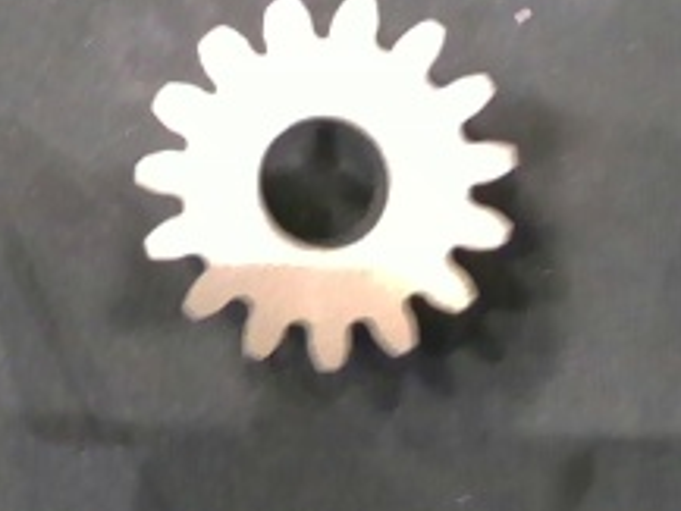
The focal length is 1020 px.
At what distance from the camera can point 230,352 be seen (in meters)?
0.140

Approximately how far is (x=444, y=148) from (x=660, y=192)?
1.66 inches

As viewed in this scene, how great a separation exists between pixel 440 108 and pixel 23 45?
0.192ft

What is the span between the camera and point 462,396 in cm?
14.3

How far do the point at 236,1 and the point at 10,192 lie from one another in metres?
0.040

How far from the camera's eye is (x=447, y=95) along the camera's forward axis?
0.115 meters

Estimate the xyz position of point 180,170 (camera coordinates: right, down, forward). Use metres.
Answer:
(-0.018, -0.010, 0.113)

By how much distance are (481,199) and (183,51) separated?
45 millimetres

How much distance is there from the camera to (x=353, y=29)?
11.3 centimetres

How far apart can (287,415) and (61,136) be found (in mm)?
49

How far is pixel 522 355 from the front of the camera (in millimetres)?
143

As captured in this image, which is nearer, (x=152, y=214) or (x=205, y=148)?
(x=205, y=148)

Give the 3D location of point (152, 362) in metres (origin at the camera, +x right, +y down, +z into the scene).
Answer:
(-0.026, 0.015, 0.139)

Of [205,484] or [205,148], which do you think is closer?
[205,148]

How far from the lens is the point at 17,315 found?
0.137m

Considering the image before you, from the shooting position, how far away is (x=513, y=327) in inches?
5.62

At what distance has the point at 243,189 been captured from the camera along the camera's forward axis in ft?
0.373

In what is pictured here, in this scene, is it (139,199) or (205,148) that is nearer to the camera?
(205,148)

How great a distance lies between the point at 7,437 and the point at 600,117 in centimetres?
9.2

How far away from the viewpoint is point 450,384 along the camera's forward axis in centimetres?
14.3

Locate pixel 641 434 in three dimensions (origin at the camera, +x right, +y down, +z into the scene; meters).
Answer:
(0.041, 0.024, 0.146)
